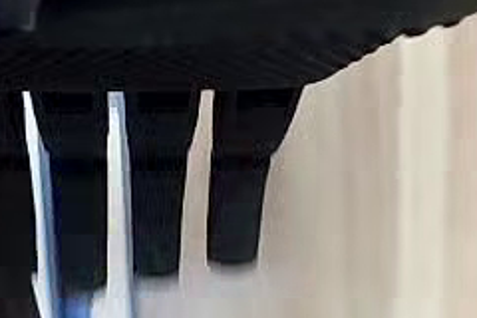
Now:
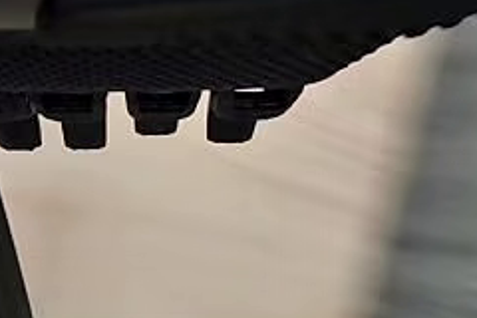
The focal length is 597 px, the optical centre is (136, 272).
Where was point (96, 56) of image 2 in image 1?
on the gripper
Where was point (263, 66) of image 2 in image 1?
on the gripper
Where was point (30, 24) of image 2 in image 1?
on the gripper
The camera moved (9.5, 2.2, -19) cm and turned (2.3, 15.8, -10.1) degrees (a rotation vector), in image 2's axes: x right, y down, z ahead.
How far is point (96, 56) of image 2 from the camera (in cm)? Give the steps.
Match in image 1: it moves with the camera, so can't triangulate
Depth ≈ 6.9 cm
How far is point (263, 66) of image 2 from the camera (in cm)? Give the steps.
Match in image 1: it moves with the camera, so can't triangulate
Depth ≈ 7.3 cm
